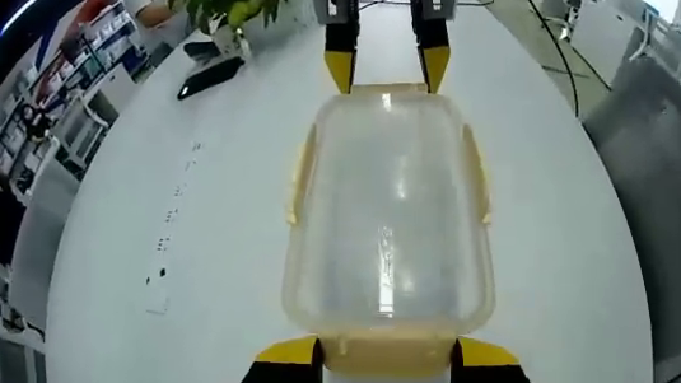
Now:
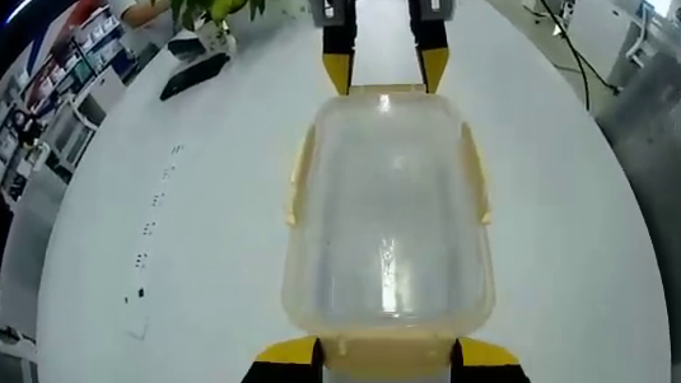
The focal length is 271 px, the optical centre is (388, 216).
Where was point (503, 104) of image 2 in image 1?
[495, 111]
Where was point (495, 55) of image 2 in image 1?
[492, 64]
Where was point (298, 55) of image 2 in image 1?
[309, 61]
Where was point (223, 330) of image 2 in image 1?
[240, 305]
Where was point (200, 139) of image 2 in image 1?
[219, 138]
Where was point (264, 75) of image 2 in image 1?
[278, 80]
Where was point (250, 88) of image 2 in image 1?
[265, 92]
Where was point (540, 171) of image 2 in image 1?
[525, 171]
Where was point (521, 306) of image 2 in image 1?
[502, 288]
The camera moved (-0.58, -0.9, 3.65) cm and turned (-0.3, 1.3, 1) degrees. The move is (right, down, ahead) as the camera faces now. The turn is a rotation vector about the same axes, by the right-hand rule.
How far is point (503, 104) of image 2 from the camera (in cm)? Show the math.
In image 1: (495, 111)
Lens distortion: too large to triangulate
Estimated depth ≈ 28.6 cm
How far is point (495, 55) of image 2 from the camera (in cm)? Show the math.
In image 1: (492, 64)
Lens distortion: too large to triangulate
Estimated depth ≈ 34.7 cm
